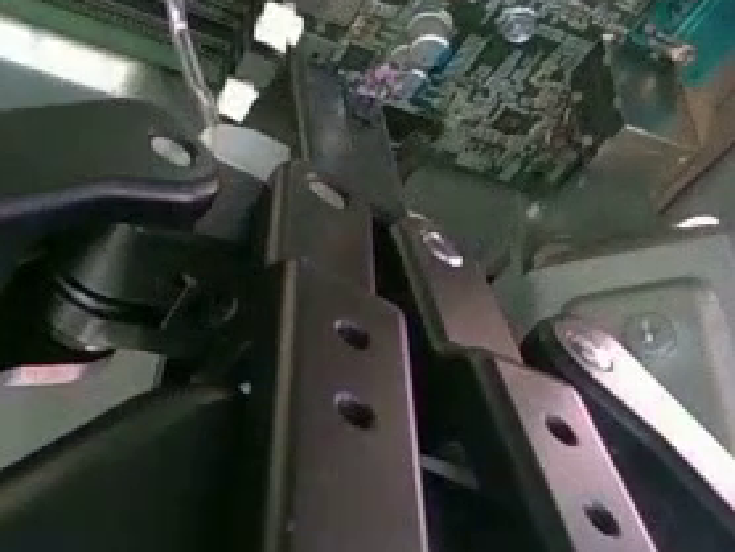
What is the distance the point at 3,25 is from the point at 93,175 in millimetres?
125

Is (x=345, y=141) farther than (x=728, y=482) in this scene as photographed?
Yes

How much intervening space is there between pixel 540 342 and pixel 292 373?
0.045 metres

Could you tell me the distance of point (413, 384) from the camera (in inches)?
4.34

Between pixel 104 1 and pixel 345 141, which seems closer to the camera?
pixel 345 141

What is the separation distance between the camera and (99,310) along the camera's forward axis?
4.24 inches

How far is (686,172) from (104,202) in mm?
135

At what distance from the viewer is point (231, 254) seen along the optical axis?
11.2cm

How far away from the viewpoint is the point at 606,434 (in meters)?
0.115

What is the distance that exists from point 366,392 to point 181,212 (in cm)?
3.2

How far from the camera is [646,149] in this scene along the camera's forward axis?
0.659 feet

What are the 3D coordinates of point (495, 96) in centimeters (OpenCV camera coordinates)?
(2.7, -3.8, 22.4)

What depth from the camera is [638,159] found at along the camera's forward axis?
0.203m

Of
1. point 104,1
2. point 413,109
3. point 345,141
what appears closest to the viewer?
point 345,141

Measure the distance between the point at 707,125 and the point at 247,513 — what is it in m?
0.153

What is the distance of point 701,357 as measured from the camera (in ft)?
0.559

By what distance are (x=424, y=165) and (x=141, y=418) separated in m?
0.158

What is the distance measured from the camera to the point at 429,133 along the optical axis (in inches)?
9.14

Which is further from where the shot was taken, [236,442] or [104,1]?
[104,1]

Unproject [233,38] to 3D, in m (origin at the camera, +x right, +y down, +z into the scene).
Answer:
(-0.026, -0.047, 0.201)

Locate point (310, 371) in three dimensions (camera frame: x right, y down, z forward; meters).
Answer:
(-0.005, 0.008, 0.086)

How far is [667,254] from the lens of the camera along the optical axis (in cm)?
18.6

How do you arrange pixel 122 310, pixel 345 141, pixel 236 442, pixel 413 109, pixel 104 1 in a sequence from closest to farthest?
pixel 236 442
pixel 122 310
pixel 345 141
pixel 104 1
pixel 413 109
